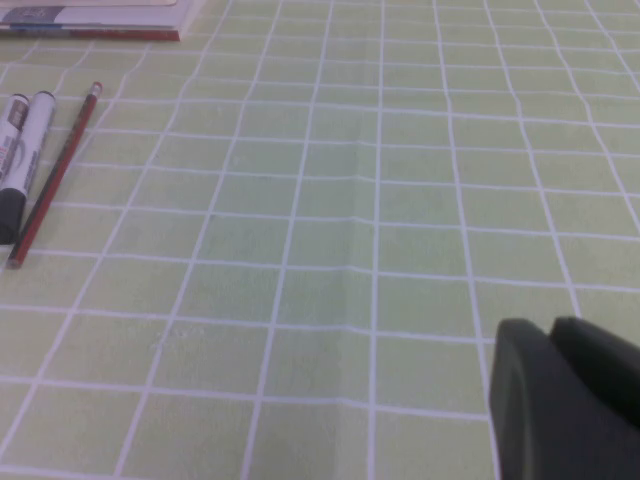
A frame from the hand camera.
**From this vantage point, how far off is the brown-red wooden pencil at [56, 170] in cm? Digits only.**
36.3

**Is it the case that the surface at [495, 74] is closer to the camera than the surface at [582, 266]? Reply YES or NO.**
NO

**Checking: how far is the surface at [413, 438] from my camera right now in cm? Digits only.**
23.9

